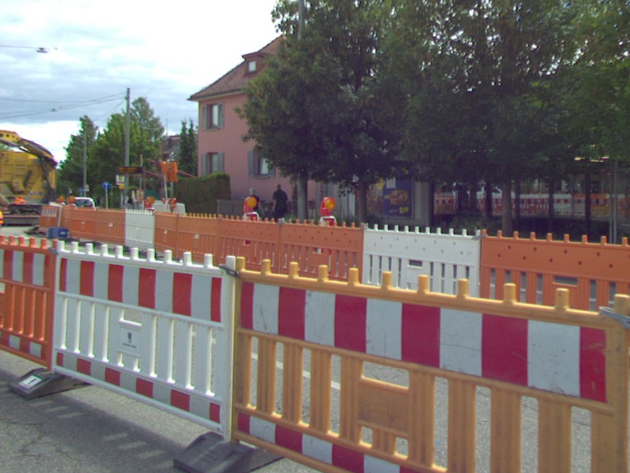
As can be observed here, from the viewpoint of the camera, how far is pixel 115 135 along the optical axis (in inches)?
2916

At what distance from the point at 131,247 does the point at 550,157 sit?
11.3 m

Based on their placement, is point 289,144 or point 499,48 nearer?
point 499,48

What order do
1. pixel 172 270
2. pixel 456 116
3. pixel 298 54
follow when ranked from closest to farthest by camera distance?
pixel 172 270
pixel 456 116
pixel 298 54

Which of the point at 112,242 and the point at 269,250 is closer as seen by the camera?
the point at 269,250

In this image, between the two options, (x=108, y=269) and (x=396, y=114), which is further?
(x=396, y=114)

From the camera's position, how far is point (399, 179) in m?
23.6

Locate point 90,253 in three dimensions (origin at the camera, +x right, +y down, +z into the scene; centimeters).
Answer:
(-548, 36, 1596)

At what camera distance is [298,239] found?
32.8 ft

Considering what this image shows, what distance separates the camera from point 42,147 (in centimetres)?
3210

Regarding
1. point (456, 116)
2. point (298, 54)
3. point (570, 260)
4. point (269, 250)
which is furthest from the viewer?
point (298, 54)

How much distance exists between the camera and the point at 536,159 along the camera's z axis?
548 inches

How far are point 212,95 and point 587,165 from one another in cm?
2511

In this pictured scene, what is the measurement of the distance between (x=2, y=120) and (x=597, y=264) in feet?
99.7

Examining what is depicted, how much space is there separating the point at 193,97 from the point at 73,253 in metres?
24.6

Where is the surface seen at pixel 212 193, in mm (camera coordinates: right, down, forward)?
(-5039, -2110, 31492)

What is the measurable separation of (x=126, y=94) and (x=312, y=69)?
159ft

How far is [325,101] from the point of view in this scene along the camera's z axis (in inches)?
856

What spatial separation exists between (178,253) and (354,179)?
10.7m

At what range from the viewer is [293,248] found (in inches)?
400

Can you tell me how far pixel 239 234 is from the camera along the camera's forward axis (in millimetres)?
11565

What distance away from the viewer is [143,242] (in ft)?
53.9

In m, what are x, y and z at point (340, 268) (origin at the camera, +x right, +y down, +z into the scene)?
(0.38, 0.46, 9.14)
